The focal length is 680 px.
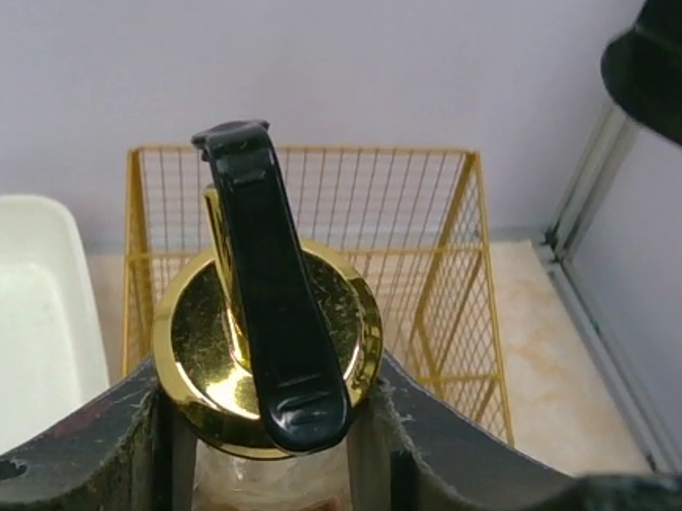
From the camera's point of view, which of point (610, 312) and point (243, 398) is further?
point (610, 312)

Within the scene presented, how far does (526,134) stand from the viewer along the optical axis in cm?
75.7

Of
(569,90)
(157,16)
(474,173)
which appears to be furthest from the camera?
(569,90)

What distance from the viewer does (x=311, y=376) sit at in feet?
0.313

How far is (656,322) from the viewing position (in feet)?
2.325

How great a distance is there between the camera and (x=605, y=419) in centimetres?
65.2

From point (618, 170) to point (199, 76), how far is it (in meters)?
0.463

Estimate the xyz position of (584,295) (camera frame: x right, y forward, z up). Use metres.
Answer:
(0.277, 0.800, -0.046)

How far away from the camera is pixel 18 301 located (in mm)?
651

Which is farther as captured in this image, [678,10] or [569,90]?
[569,90]

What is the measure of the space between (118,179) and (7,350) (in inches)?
8.01

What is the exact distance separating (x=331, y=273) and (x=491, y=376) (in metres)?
0.384

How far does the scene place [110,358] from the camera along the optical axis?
0.626 meters

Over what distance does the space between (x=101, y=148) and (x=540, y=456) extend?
507 mm

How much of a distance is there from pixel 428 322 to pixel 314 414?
21.98 inches

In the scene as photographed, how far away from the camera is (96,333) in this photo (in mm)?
551

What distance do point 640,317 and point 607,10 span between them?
31.4cm

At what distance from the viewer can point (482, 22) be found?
2.133ft

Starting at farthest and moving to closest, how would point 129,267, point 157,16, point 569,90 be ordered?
1. point 569,90
2. point 157,16
3. point 129,267

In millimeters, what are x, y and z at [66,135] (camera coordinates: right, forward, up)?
(-270, 646, 118)

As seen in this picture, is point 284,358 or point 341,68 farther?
point 341,68

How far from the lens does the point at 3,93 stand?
1.982 ft

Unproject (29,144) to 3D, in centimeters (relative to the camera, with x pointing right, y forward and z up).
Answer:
(-30.9, 64.6, 10.9)
